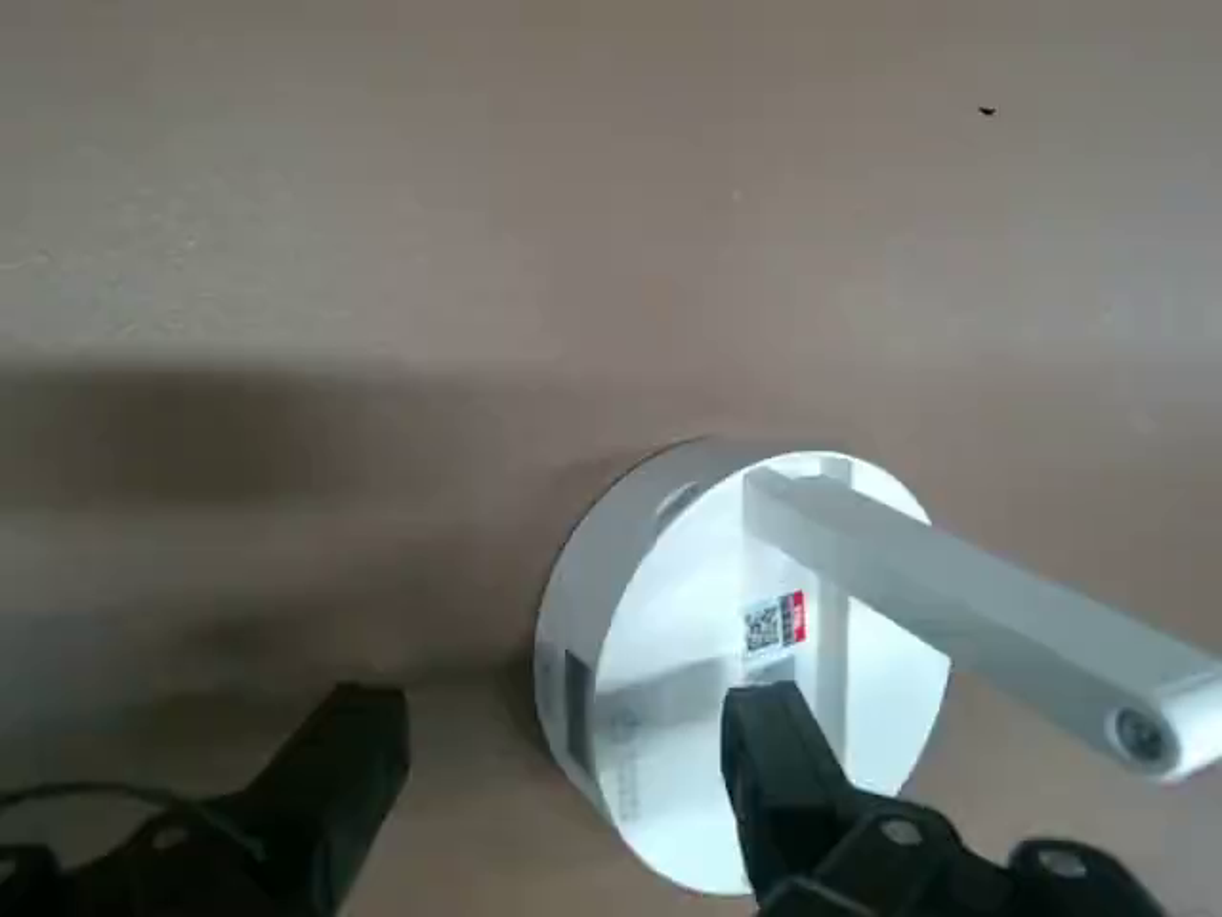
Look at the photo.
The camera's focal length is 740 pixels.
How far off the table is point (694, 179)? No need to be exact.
Its height is 0 millimeters.
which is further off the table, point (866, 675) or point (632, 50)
Point (866, 675) is higher.
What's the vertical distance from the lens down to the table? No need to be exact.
The camera is at 176 millimeters.
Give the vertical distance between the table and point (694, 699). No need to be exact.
It's 36 millimeters up.
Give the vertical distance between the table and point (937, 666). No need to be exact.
Its height is 37 millimeters.
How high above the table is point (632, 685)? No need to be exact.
It's 36 millimeters up.
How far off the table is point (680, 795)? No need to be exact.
Its height is 36 millimeters.
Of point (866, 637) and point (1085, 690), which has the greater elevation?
Point (1085, 690) is higher.
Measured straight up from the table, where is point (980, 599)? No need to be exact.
Its height is 99 millimeters.
